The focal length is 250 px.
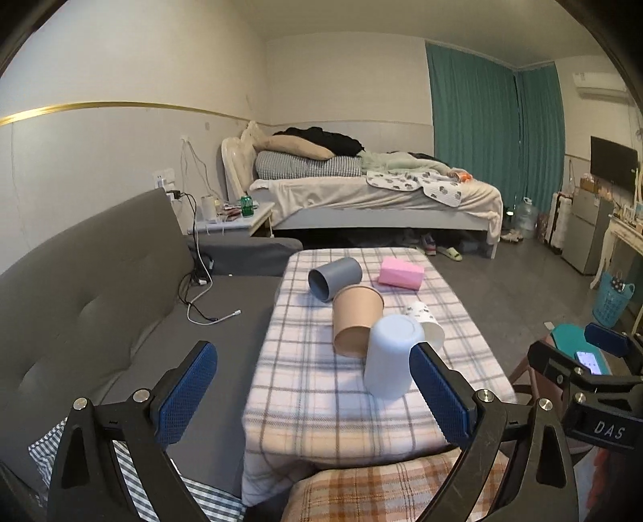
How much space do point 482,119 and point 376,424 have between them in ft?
12.506

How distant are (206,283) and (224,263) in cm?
12.6

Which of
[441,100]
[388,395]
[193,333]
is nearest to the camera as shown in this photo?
[388,395]

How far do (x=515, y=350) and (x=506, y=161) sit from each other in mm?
3149

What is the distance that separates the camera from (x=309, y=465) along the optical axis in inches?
9.53

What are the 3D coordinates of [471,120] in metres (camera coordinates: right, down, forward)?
(2.145, -2.080, 2.333)

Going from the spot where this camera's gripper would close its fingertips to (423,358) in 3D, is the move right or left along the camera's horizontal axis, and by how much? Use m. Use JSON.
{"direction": "right", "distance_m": 0.048}

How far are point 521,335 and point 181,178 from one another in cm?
201.1

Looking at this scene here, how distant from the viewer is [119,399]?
46.4 cm

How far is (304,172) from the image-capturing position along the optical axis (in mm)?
1728

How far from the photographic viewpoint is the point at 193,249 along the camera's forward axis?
3.399 ft

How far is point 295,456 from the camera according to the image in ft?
0.777

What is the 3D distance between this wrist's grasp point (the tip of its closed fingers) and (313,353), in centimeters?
27.0

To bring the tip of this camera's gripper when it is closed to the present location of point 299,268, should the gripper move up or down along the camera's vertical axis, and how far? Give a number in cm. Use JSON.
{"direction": "up", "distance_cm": 5.1}

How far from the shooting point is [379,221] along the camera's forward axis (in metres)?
1.670

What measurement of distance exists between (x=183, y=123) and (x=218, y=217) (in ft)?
2.021

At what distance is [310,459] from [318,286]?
35.3cm

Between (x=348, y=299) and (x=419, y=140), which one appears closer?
(x=348, y=299)

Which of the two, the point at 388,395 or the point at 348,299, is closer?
the point at 388,395

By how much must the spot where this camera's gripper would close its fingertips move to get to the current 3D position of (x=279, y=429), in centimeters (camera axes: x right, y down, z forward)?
(-4.1, 15.9, 13.4)

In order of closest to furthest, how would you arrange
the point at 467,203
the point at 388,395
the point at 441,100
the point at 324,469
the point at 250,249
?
the point at 324,469 → the point at 388,395 → the point at 250,249 → the point at 467,203 → the point at 441,100

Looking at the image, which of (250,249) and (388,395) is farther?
(250,249)

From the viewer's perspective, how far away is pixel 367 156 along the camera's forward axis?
6.774 ft

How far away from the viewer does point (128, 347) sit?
0.610 metres

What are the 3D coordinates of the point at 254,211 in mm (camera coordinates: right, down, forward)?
(-339, -373, 1399)

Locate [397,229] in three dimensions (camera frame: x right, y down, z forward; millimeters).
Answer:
(721, -389, 2001)

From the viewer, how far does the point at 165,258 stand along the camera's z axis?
0.859 m
